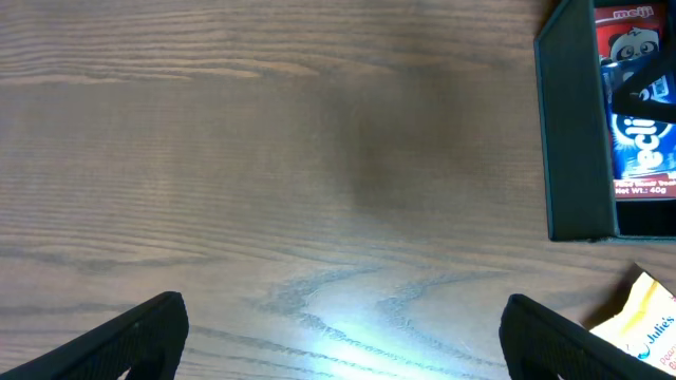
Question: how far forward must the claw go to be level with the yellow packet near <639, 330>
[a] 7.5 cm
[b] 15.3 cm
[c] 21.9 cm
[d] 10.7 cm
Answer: d

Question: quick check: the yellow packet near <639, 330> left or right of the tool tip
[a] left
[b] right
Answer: b

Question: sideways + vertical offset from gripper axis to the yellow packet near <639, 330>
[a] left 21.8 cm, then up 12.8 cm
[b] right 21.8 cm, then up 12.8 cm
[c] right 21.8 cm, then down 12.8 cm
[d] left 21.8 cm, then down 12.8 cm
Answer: c

